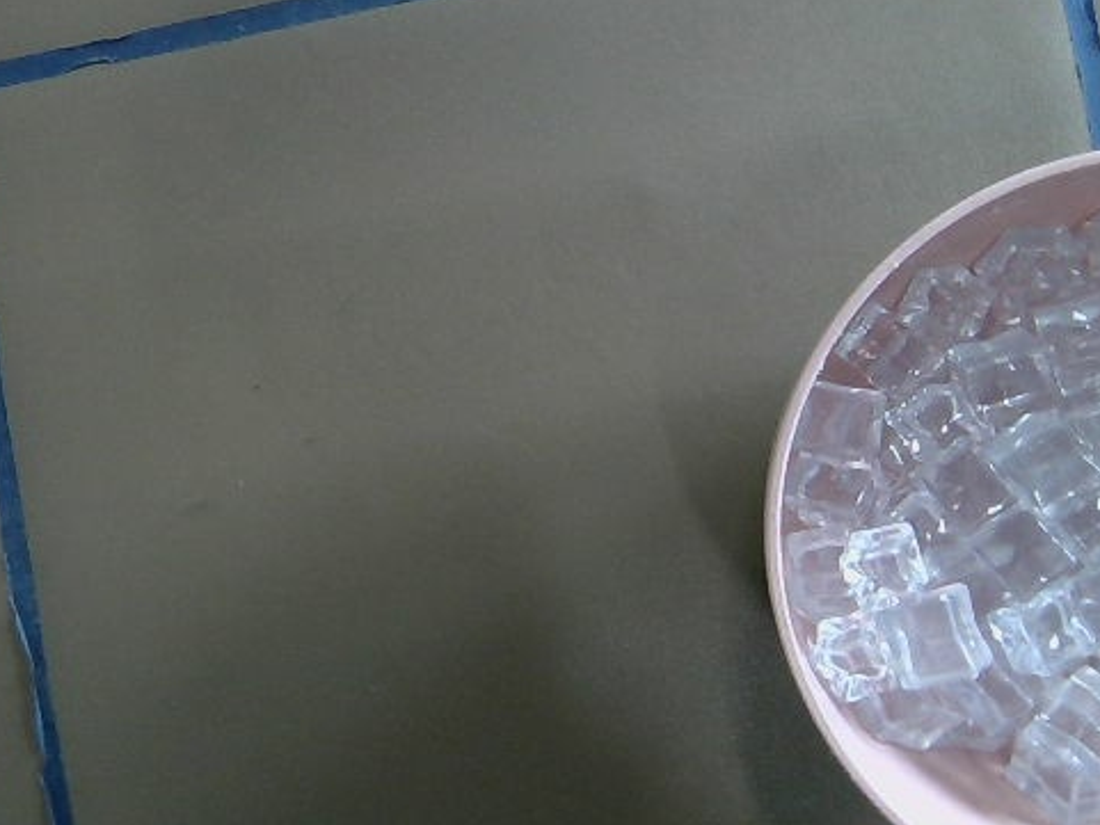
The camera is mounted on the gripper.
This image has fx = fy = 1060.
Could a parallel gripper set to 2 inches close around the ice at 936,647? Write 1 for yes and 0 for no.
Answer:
1
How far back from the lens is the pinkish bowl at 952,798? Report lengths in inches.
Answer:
Close to 12.2 inches.
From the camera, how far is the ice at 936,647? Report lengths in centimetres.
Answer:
Maybe 30.5 centimetres.
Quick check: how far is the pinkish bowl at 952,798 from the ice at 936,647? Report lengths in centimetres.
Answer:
Around 4.7 centimetres.
